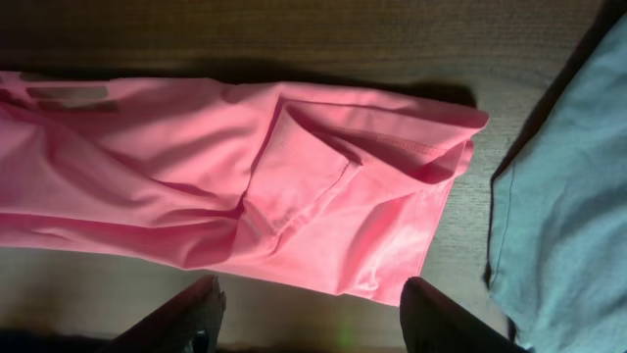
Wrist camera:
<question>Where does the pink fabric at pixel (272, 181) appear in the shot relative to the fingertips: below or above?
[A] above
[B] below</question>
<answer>A</answer>
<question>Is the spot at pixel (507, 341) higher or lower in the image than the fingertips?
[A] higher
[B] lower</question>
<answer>B</answer>
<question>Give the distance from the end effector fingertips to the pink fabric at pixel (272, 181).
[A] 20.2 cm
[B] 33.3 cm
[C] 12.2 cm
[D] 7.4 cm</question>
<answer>C</answer>
